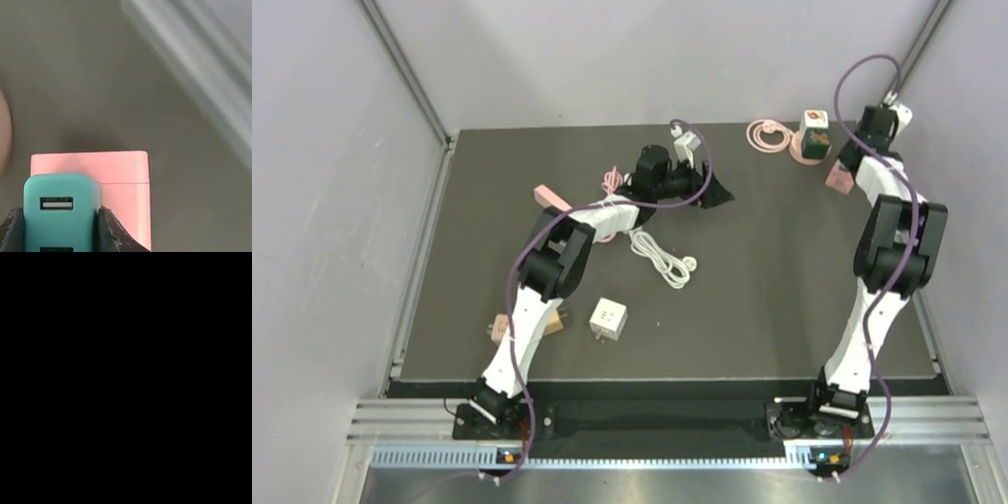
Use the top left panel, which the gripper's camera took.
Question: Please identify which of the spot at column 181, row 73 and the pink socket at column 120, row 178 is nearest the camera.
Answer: The pink socket at column 120, row 178

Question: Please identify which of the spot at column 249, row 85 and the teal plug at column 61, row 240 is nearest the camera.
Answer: The teal plug at column 61, row 240

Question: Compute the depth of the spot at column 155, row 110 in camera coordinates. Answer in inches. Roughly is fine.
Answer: 9 in

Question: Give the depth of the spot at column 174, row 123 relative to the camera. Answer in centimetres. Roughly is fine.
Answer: 24 cm

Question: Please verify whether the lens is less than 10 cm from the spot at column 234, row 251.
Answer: No

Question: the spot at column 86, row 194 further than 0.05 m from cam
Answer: Yes

